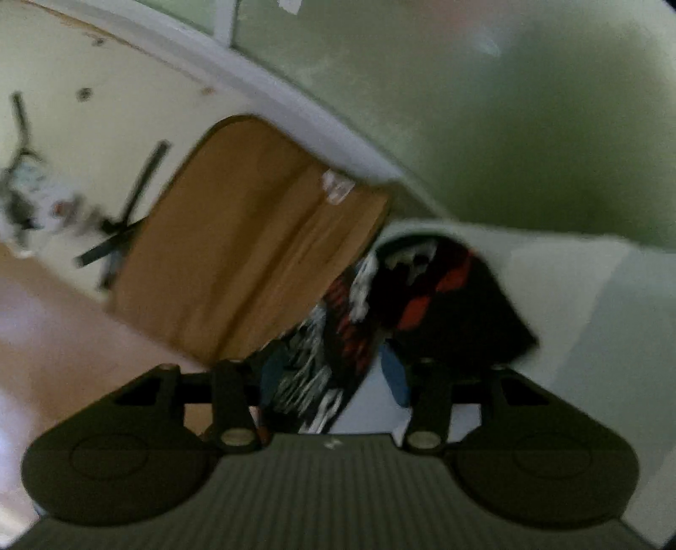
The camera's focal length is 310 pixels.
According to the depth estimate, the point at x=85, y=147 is 38.8cm from the camera.
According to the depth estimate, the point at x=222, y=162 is 49.8cm from the camera.
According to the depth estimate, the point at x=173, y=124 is 45.8cm from the camera.
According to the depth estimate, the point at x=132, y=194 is 43.7cm from the camera.
